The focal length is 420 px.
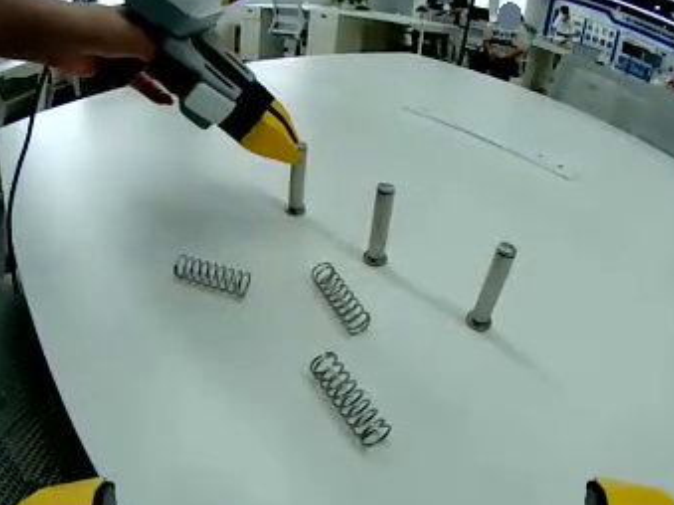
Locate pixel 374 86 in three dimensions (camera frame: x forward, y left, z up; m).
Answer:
(0.754, -0.069, 0.318)

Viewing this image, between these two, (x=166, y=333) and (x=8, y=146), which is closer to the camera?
(x=166, y=333)

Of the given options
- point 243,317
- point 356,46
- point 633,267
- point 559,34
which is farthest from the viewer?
point 559,34

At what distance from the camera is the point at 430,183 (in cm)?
41.1

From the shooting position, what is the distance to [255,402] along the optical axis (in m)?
0.191

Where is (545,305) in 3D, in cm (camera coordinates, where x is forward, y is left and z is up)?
(27.1, -14.8, -3.5)

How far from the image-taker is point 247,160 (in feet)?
1.380

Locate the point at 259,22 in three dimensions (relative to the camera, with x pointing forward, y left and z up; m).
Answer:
(3.952, 0.836, 2.464)

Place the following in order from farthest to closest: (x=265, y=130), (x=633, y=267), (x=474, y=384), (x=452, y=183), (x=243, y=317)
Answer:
(x=452, y=183)
(x=633, y=267)
(x=265, y=130)
(x=243, y=317)
(x=474, y=384)

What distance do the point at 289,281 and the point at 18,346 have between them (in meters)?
0.188

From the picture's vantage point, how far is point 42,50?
20.2 cm

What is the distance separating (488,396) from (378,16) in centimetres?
383.7

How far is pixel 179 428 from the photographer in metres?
0.174

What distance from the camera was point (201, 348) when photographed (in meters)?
0.215

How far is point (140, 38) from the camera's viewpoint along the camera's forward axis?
0.219m

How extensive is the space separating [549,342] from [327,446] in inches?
6.25

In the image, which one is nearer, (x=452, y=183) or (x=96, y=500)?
(x=96, y=500)

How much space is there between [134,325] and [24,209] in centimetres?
22.7

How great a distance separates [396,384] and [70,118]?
0.645 m

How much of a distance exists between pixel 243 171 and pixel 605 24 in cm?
742.9

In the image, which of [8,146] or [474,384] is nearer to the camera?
[474,384]

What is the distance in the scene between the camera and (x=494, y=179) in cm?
44.1

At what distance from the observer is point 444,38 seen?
3.703m
